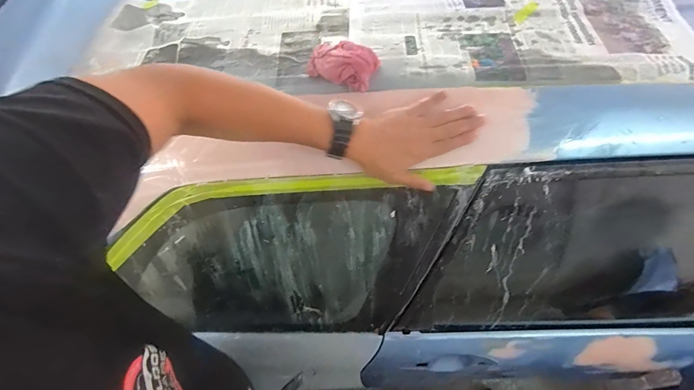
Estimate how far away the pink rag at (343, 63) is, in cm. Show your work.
Edge pixels: (313, 49), (375, 72)
Actual size ≈ 10.1 cm
Size in pixels = √((375 − 313)² + (72 − 49)²) = 66 px
Focal length ≈ 300 px
Distance from the camera = focal length × actual size ÷ size in pixels = 300 × 10.1 ÷ 66 = 45.9 cm
